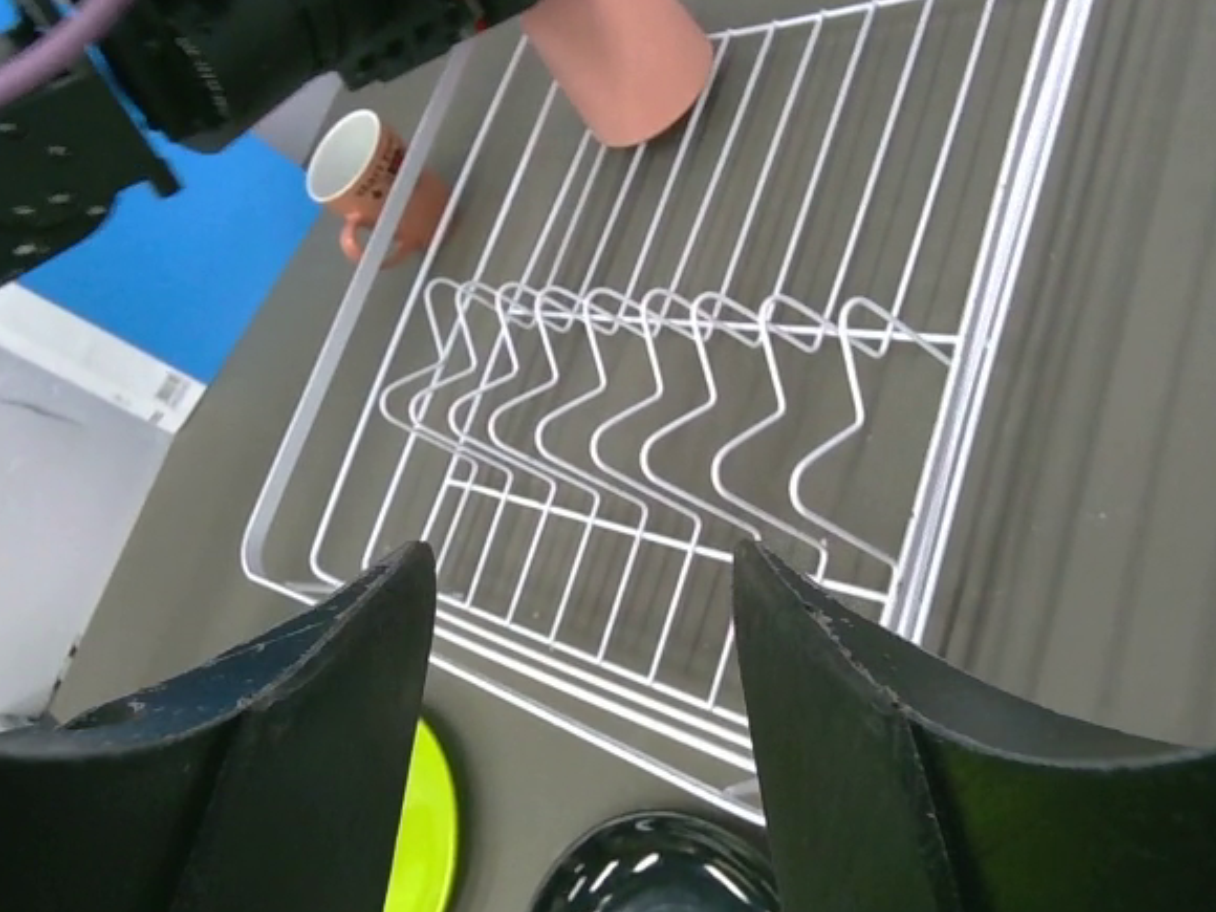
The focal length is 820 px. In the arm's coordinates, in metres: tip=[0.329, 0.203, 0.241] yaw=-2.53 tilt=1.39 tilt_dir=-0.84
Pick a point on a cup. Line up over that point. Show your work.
Cup: pixel (625, 51)
Spot straight below the gripper: (899, 727)
Error right in the image ≈ -0.064 m
Error up in the image ≈ 0.338 m
Image right, in the arm's axes = (cos(yaw), sin(yaw)) = (cos(-2.53), sin(-2.53)) = (-0.819, -0.574)
Image up, in the arm's axes = (-sin(yaw), cos(yaw)) = (0.574, -0.819)
Move = error right × image right + error up × image up = -0.064 × (-0.819, -0.574) + 0.338 × (0.574, -0.819) = (0.246, -0.240) m
Goal = tip + move = (0.329, 0.203) + (0.246, -0.240) = (0.575, -0.037) m
Distance to move = √(0.246² + (-0.240)²) = 0.344 m
Lined up already (within 0.02 m)? 0.344 ≥ 0.02, so no
